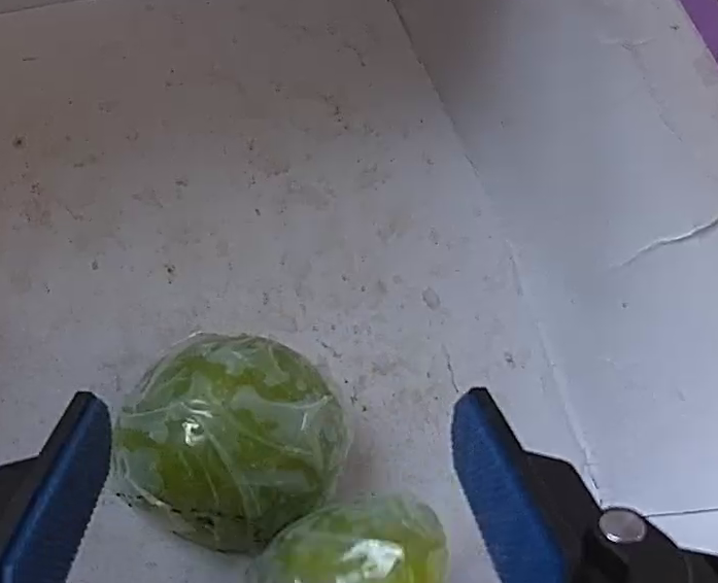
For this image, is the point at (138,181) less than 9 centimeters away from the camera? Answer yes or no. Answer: No
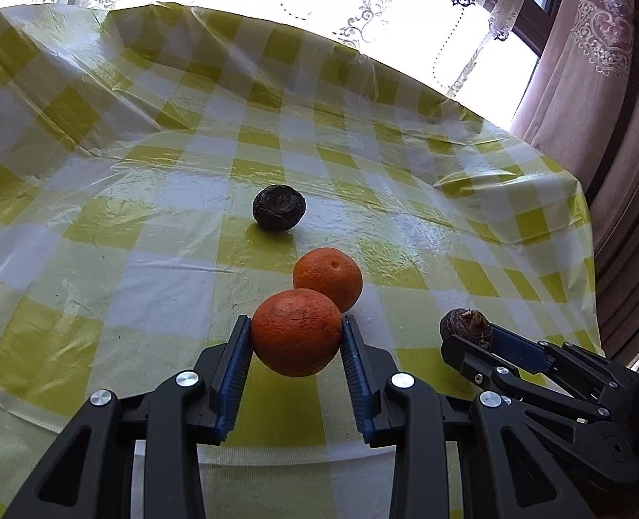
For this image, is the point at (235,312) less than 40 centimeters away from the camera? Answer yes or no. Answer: Yes
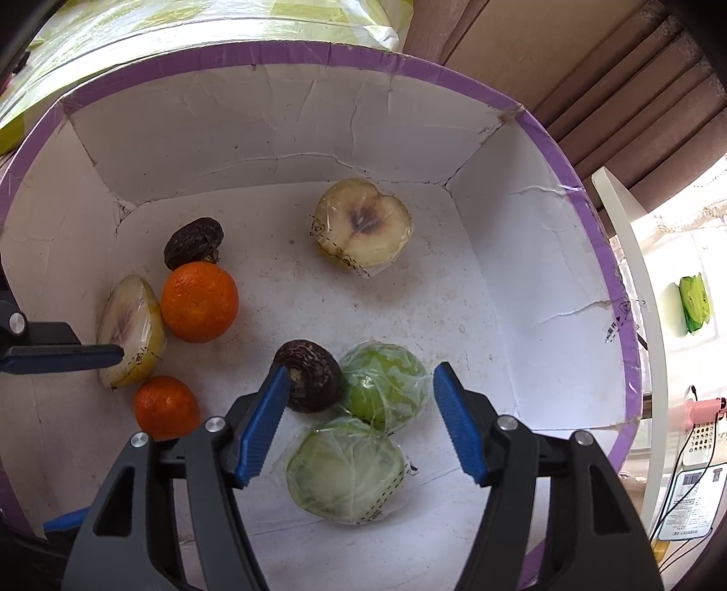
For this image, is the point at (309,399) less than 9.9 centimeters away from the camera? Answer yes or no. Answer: No
